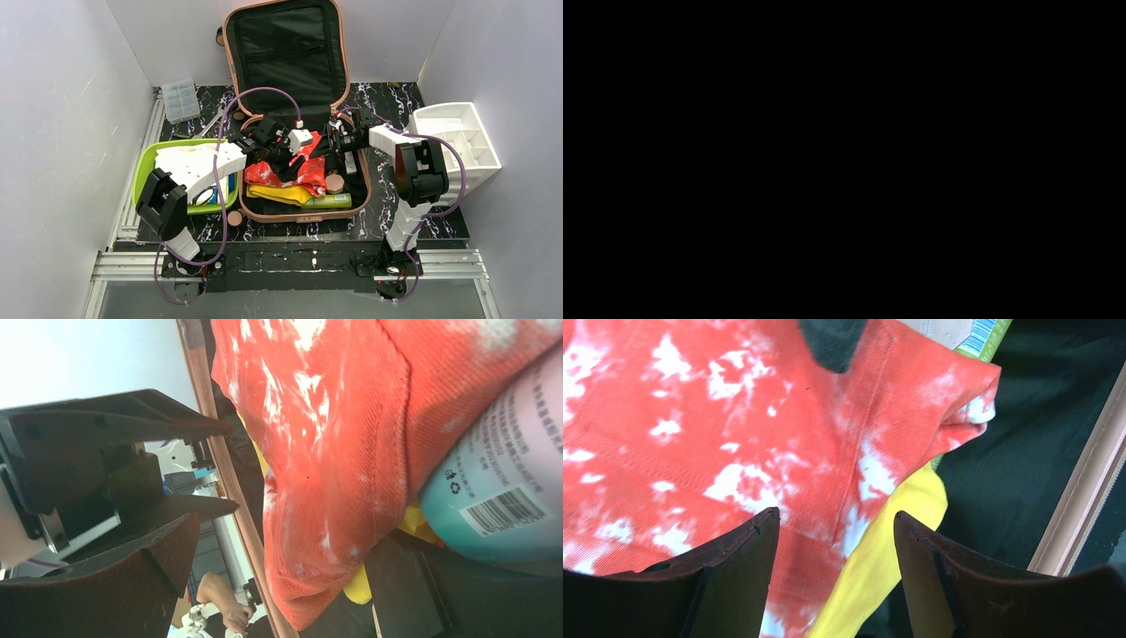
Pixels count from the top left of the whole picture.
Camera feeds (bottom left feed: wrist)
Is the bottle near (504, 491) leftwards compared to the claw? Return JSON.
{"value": false}
